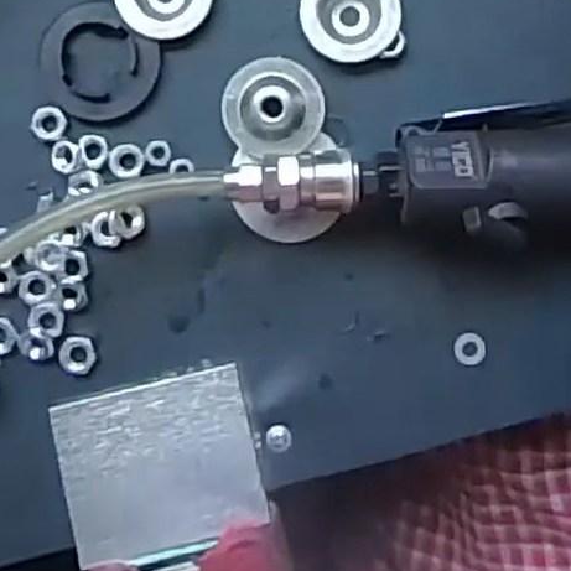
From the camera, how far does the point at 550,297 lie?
0.349m

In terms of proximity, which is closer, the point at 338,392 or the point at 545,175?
the point at 545,175

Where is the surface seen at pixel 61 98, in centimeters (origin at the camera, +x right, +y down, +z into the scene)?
(-8.9, -7.4, 34.5)

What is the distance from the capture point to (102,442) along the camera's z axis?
0.356 metres

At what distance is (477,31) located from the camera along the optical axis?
34.5cm

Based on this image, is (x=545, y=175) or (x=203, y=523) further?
(x=203, y=523)

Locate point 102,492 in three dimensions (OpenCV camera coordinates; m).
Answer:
(-0.070, 0.077, 0.356)

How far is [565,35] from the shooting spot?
0.346 m

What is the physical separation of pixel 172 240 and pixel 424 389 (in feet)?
0.373

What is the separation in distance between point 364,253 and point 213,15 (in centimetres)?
11.3

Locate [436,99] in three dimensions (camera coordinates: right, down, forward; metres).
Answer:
(0.060, -0.073, 0.346)

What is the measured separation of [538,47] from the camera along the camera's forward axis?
1.136ft

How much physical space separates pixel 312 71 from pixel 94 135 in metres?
0.090

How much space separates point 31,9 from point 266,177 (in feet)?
0.398

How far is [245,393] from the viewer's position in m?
0.359

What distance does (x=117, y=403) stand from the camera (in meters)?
0.357

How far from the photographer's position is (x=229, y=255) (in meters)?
0.355

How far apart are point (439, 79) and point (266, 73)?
0.224 feet

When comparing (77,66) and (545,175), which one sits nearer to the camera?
(545,175)

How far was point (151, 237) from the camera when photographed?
0.353 metres

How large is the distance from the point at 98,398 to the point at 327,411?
89 millimetres
